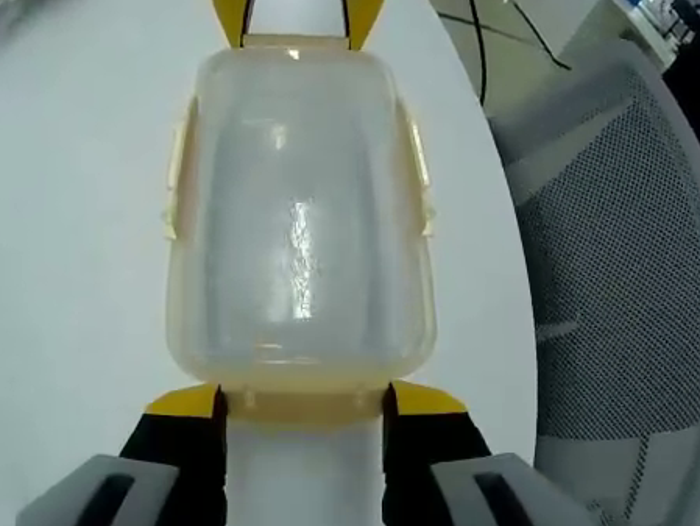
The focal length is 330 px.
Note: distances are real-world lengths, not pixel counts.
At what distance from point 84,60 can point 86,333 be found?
279 millimetres

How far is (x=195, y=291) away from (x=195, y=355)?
33mm

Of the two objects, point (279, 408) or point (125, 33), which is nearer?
point (279, 408)

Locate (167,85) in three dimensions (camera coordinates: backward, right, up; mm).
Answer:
(-220, -154, 149)

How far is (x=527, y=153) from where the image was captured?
267 millimetres

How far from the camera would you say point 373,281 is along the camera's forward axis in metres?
0.173

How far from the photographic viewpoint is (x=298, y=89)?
0.182m

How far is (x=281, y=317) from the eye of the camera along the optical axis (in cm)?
16.0

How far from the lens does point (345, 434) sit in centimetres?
18.6

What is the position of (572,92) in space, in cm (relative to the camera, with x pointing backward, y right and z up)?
(-21.1, 20.0, 13.9)

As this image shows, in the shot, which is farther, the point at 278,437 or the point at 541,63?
the point at 541,63

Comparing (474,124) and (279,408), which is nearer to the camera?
(279,408)

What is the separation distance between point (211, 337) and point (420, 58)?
1.016 feet

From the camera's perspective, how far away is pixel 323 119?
18.3cm

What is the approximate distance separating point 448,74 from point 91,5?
1.534 ft

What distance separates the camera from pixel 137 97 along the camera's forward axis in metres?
0.212

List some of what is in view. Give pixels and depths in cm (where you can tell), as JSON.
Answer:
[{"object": "yellow end latch", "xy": [304, 400], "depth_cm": 11.1}, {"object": "mesh office chair", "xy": [624, 275]}, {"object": "white table", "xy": [16, 244]}, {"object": "clear plastic container", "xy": [296, 220]}]

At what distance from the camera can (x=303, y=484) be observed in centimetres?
17.2
